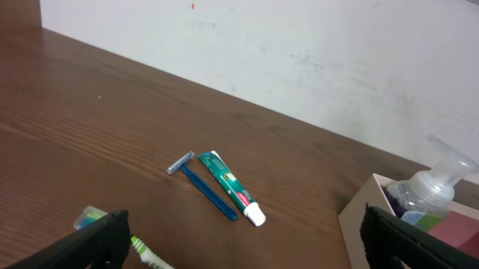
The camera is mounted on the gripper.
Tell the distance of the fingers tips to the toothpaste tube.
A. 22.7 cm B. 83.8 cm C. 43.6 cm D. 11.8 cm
A
